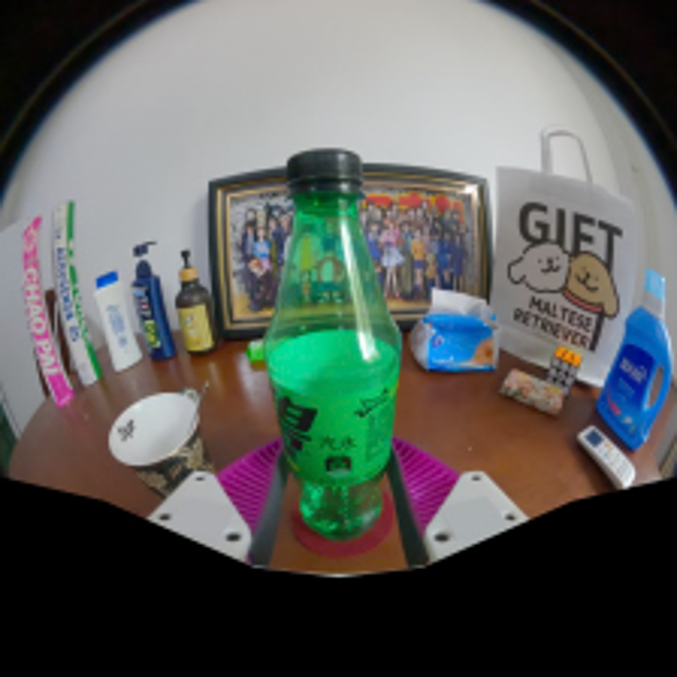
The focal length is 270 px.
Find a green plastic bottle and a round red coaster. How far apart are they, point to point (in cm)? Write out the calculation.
Green plastic bottle: at (333, 343), depth ≈ 10.0 cm
Round red coaster: at (376, 533), depth ≈ 17.2 cm
Offset across the image ≈ 16.3 cm
Depth offset = 17.2 − 10.0 = 7.2 cm
Total distance = √(offset across the image² + depth offset²) = √(16.3² + 7.2²) = 17.8 cm
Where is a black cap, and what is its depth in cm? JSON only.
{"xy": [333, 170], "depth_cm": 8.4}
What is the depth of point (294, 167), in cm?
8.6
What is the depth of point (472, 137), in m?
0.45
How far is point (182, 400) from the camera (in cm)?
20.9
